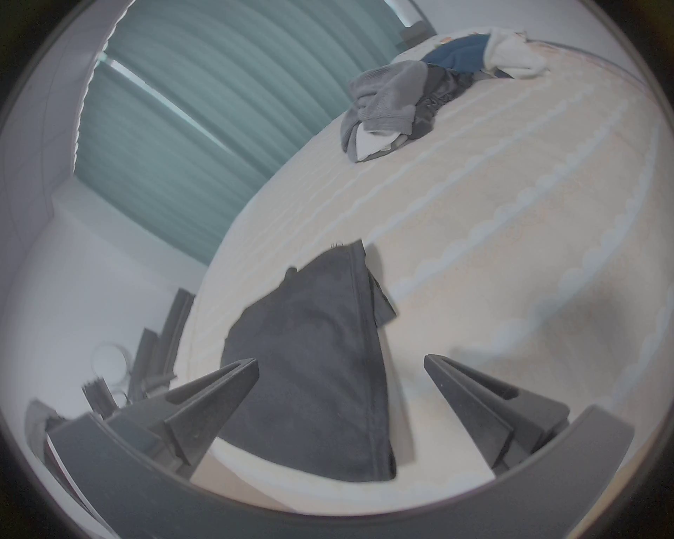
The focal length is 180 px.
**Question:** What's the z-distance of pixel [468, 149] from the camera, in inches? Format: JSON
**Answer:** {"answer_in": 6.6}

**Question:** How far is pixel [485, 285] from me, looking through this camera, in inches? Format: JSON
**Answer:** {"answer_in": 4.2}

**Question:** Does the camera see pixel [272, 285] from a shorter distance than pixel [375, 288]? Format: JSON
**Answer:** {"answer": false}

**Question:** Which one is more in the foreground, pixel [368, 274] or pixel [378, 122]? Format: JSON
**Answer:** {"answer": "pixel [368, 274]"}

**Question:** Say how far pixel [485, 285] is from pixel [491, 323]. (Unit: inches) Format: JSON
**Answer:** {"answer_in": 1.1}

